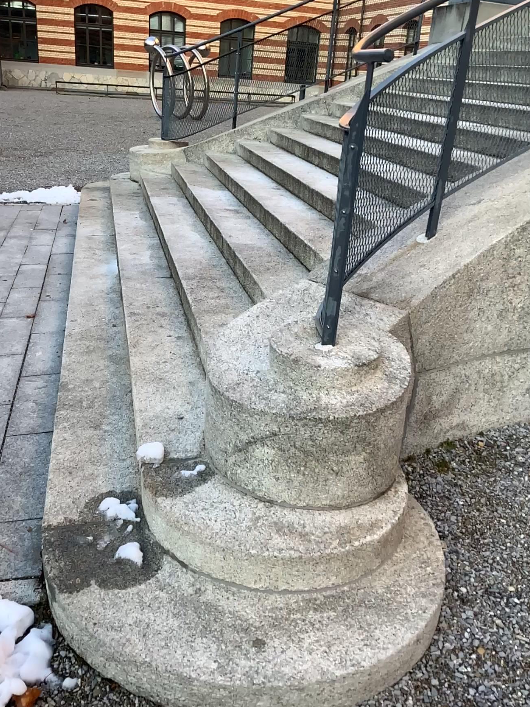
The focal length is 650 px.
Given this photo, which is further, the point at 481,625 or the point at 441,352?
the point at 441,352

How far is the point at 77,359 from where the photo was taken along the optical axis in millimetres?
3376

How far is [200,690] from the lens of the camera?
169cm

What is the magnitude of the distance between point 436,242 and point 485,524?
1168mm

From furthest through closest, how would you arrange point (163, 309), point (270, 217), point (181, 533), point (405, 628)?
point (270, 217) > point (163, 309) > point (181, 533) > point (405, 628)

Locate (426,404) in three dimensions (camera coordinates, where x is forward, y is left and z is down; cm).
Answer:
(281, -70, 22)

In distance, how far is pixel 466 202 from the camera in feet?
9.57

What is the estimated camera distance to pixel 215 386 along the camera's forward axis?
7.06 ft

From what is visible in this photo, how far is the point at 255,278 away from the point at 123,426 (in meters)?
1.13

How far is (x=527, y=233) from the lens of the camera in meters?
2.75

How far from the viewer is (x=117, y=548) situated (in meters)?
2.03

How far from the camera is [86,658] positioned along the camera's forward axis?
1.84 metres

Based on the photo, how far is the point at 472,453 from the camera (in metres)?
2.90

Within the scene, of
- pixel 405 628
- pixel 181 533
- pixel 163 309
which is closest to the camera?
pixel 405 628

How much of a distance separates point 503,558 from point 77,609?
144 cm

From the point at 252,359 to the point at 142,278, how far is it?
2.07m

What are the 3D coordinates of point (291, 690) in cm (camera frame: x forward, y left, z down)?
(168, -7, 86)

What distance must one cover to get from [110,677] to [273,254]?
2479 mm

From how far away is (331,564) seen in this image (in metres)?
1.92

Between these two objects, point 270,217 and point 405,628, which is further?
point 270,217

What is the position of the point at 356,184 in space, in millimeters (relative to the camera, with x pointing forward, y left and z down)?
(2444, -347, -644)

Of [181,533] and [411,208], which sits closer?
[181,533]

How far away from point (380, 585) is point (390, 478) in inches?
13.6
